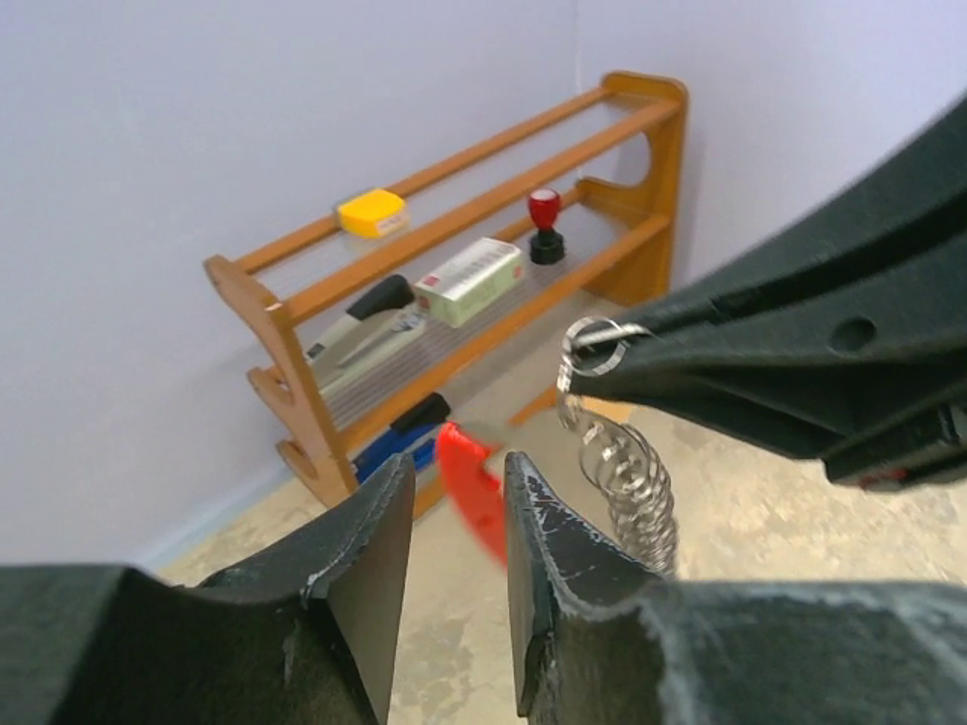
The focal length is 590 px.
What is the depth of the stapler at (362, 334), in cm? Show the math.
Actual size ~ 5.8 cm
Opposite edges: (346, 310), (381, 361)
Size in the image = sqrt((381 - 346)**2 + (361 - 310)**2) = 62 px
Distance = focal length * actual size / size in the image = 590 * 5.8 / 62 = 55.2 cm
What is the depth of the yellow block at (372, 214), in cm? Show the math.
Actual size ~ 5.3 cm
Opposite edges: (342, 227), (404, 202)
Size in the image = sqrt((404 - 342)**2 + (227 - 202)**2) = 67 px
Distance = focal length * actual size / size in the image = 590 * 5.3 / 67 = 46.7 cm
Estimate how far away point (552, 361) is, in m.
0.763
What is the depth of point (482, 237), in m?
0.702
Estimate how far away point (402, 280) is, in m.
0.556
